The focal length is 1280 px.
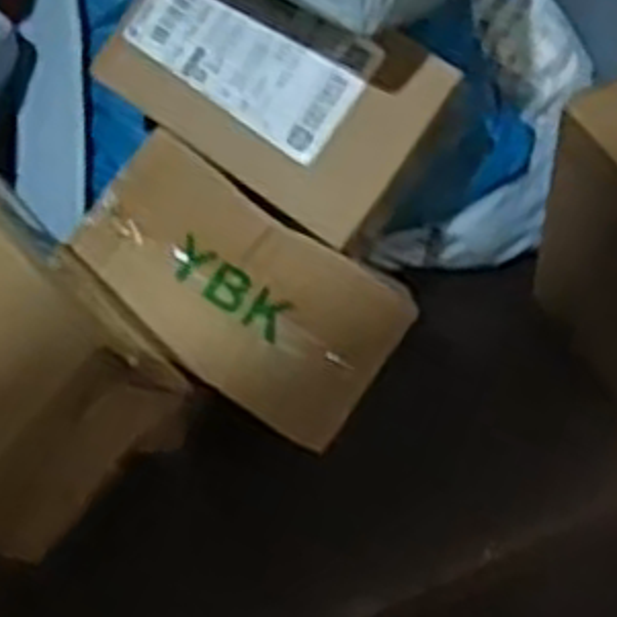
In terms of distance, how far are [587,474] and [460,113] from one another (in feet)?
0.752

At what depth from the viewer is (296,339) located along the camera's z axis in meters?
0.681

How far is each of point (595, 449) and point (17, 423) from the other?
1.254 feet

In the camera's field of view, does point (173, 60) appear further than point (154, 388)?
Yes

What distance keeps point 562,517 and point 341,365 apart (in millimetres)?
168

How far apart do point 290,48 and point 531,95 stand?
0.685 ft

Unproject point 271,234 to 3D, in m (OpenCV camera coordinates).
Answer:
(-0.019, -0.039, 0.670)

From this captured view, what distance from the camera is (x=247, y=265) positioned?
0.676 metres

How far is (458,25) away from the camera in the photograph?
79.7cm

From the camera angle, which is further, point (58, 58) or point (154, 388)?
point (58, 58)

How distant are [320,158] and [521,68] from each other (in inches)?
8.32

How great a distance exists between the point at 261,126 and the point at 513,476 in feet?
0.870

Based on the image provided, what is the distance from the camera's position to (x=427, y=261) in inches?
32.01

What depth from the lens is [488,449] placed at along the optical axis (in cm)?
78.7

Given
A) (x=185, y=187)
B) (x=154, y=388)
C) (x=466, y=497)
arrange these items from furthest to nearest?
1. (x=466, y=497)
2. (x=185, y=187)
3. (x=154, y=388)

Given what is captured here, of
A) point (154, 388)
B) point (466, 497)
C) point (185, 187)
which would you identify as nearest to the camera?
point (154, 388)

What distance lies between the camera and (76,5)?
0.795 m

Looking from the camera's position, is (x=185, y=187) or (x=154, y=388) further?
(x=185, y=187)

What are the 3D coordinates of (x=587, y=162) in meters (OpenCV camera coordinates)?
(0.156, -0.081, 0.706)

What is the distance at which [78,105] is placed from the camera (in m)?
0.805

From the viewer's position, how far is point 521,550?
71.2 cm

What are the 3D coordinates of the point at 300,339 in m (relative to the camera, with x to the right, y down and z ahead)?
(-0.004, 0.016, 0.681)

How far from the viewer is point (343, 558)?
733 millimetres
